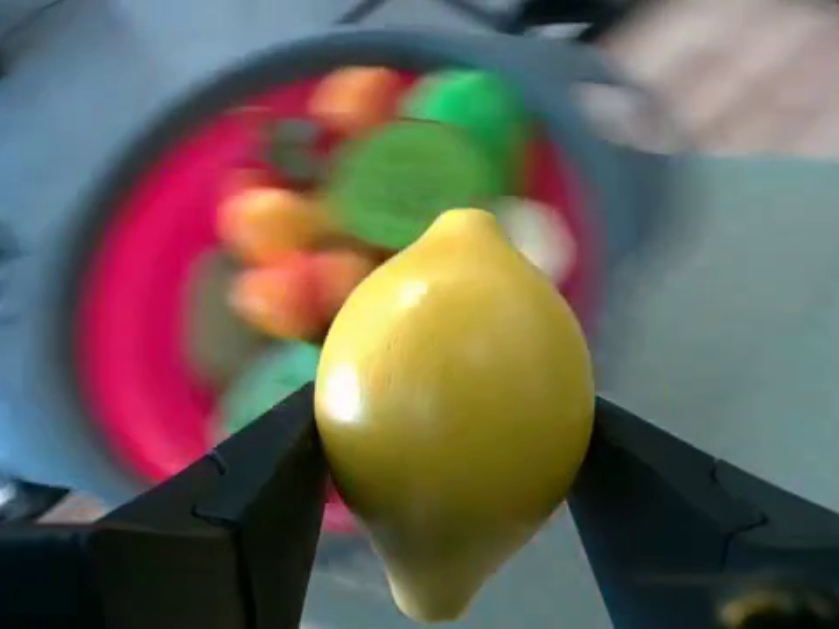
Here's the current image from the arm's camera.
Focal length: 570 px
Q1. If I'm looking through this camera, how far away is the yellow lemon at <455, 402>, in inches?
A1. 3.0in

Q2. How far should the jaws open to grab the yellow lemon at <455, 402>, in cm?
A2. 4.5cm

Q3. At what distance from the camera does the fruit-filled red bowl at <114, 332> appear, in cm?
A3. 21.1cm

